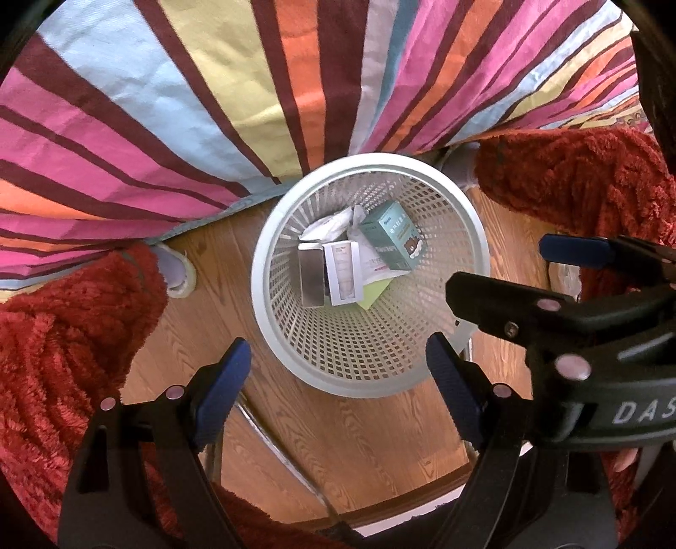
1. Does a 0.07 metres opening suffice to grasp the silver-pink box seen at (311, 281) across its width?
yes
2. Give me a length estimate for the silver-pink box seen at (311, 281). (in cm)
about 8.8 centimetres
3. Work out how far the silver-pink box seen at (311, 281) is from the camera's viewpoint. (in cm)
about 35.6 centimetres
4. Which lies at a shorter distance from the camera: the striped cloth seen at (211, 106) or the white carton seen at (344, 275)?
the striped cloth
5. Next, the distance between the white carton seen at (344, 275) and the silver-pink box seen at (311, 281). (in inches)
about 1.9 inches
